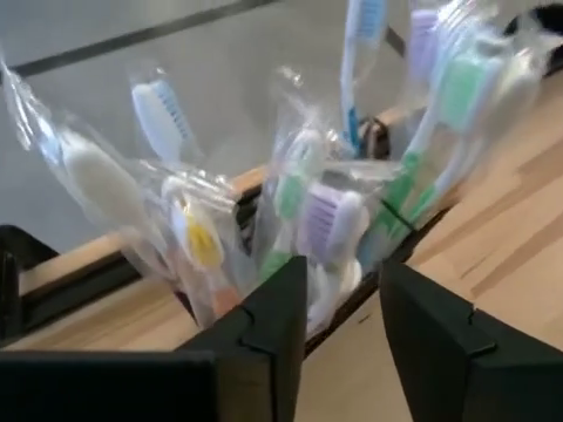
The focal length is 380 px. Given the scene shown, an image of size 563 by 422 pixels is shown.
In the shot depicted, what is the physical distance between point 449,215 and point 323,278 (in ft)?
0.688

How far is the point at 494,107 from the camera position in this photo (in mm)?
126

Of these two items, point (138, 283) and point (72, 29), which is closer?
point (138, 283)

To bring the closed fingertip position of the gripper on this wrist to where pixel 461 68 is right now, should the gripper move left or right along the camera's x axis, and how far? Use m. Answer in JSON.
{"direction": "right", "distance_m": 0.041}

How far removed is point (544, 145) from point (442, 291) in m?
0.361

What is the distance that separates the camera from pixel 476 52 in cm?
11.8

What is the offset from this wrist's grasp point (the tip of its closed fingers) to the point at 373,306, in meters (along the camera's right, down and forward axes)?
(0.051, 0.051, 0.170)

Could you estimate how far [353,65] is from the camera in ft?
0.593

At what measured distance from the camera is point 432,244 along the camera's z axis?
302mm

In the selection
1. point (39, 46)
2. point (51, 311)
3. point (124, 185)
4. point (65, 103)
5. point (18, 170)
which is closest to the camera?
point (124, 185)

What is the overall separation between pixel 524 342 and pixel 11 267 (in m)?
0.297

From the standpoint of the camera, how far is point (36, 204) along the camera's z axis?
1.253m

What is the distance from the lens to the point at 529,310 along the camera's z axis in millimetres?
280

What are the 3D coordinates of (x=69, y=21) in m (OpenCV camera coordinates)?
(-0.867, -0.779, 1.624)

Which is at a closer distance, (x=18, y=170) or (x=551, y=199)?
(x=551, y=199)

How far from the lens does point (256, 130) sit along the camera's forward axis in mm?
1394

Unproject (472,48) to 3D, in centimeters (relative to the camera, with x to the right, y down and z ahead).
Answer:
(6.2, -5.3, 11.9)

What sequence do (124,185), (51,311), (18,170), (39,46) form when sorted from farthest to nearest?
(39,46) > (18,170) > (51,311) > (124,185)

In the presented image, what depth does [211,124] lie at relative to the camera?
1401mm

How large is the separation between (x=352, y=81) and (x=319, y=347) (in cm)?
17.9

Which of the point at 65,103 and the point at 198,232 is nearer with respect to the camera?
the point at 198,232

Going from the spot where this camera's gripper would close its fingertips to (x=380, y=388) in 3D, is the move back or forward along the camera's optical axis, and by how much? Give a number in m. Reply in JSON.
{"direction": "forward", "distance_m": 0.145}

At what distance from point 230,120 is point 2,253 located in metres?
1.209

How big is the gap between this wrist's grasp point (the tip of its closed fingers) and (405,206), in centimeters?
10.1

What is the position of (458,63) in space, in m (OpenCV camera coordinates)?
(0.058, -0.048, 0.120)

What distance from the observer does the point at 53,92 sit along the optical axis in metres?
1.457

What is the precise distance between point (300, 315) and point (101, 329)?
0.229 metres
